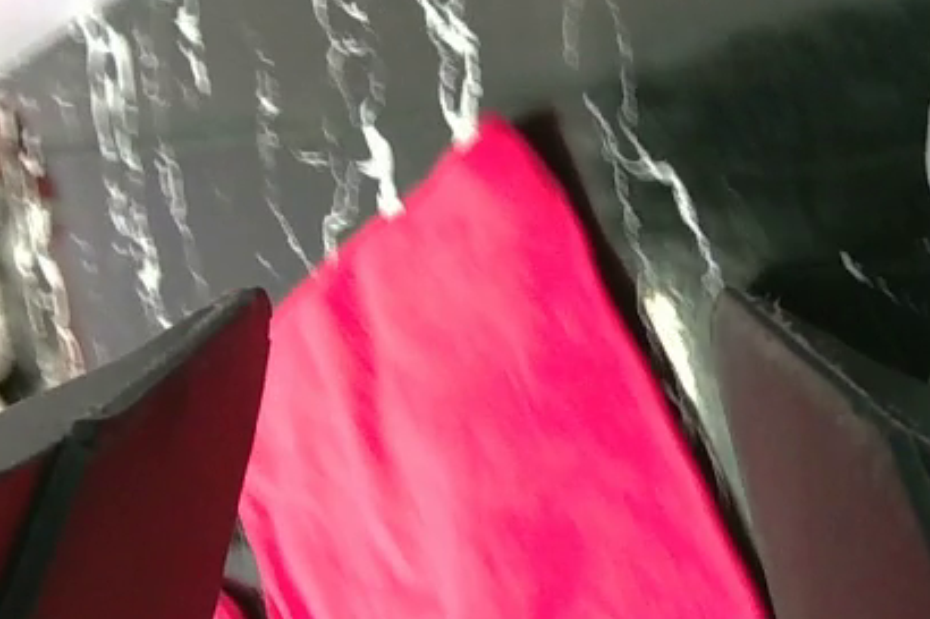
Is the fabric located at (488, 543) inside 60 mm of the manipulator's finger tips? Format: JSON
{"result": false}
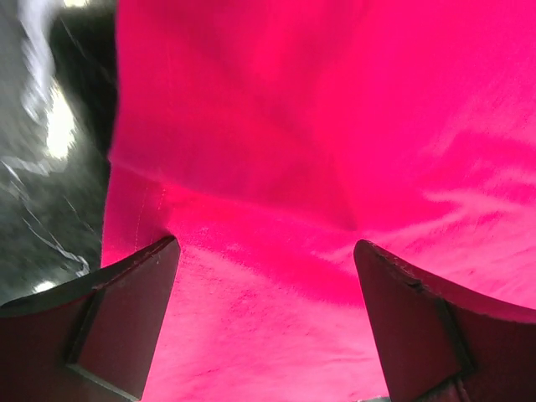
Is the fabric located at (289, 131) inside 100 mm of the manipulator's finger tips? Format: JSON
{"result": true}
